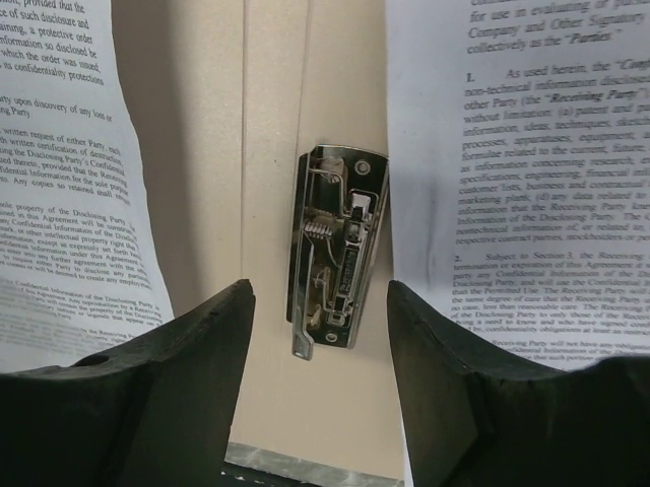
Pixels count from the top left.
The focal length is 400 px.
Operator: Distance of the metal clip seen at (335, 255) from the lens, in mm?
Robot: 168mm
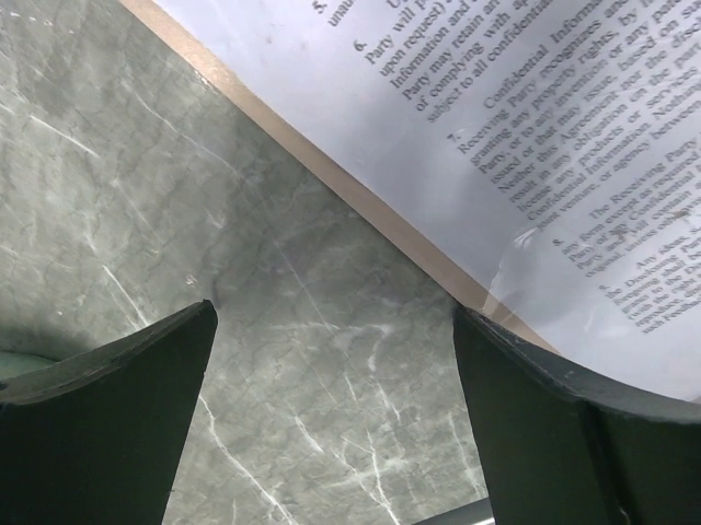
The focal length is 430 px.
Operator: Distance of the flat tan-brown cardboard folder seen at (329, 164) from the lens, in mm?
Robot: 124mm
